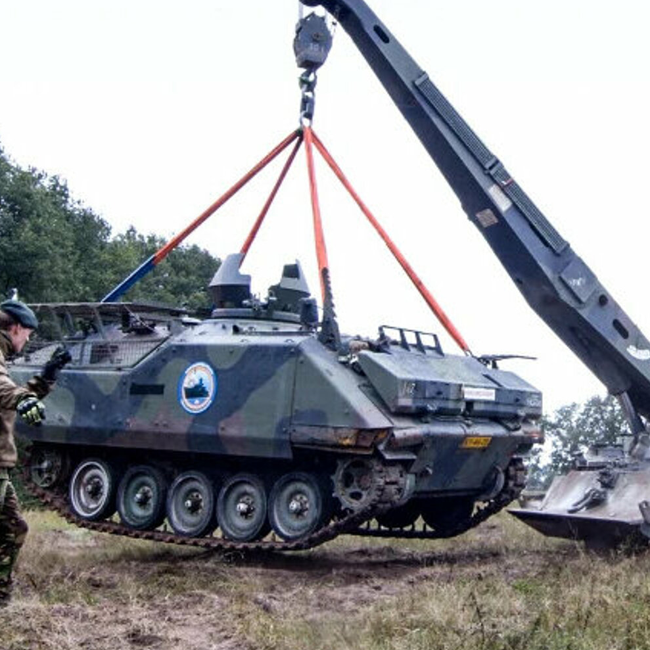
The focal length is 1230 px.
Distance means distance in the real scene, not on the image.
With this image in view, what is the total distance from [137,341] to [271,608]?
4.50 meters

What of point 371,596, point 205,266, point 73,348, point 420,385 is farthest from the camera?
point 205,266

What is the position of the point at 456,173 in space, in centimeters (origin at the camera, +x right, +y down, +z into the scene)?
(130, -150, 1219)

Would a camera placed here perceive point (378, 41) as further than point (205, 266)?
No

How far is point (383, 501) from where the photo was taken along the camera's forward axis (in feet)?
32.8

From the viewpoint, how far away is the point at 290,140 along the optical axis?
37.7 feet

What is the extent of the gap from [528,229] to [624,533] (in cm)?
310

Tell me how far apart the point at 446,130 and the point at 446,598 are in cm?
592

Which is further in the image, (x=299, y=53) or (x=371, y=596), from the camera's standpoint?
(x=299, y=53)

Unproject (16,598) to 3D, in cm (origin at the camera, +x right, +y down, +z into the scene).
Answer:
(-192, 170, 760)

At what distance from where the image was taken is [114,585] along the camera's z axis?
8937mm

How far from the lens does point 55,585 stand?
8.46m

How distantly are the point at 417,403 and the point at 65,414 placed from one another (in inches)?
146

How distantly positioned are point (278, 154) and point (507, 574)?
4.41 meters

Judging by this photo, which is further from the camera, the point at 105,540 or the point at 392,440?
the point at 105,540

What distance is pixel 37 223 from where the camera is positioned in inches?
1212

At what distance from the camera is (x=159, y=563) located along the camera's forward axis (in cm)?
1065

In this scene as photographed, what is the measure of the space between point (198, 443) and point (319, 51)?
3953mm

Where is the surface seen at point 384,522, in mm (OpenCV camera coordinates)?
(596, 1968, 12285)

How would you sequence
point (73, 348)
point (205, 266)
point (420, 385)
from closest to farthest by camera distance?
point (420, 385) → point (73, 348) → point (205, 266)

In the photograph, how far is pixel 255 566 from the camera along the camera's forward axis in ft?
35.2

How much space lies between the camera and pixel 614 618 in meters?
6.65

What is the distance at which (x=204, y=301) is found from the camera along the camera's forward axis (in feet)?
133
